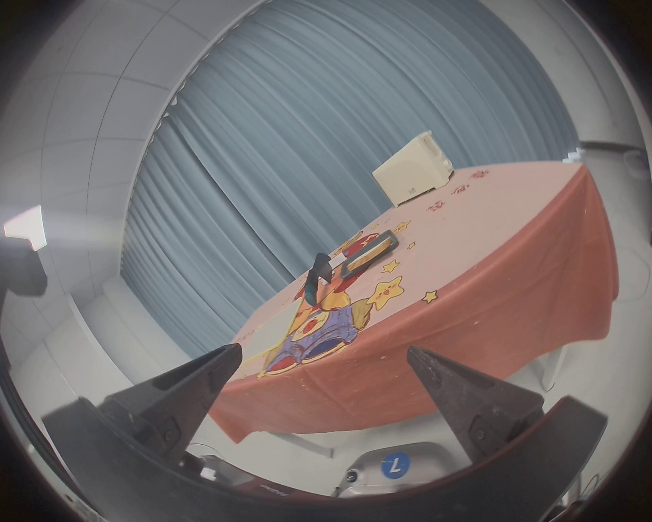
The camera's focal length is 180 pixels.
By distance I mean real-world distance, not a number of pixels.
Q: What distance separates the point at (307, 311) from the point at (177, 330)? Roughly is fine.
A: roughly 3161 mm
Q: How far is the point at (437, 258) from me, looking through this camera? Roughly is fine.
A: roughly 222 mm
Q: Which has the larger distance to the camera, the point at (477, 351) or the point at (307, 311)?
A: the point at (307, 311)
Q: From this vantage point, how far off is the point at (404, 136)? Roughly is fine.
A: roughly 951 mm
Q: Is it more than 3300 mm from the camera to the point at (226, 273)?
A: no
Q: The point at (177, 330) and the point at (359, 327): which is further from the camera?
A: the point at (177, 330)
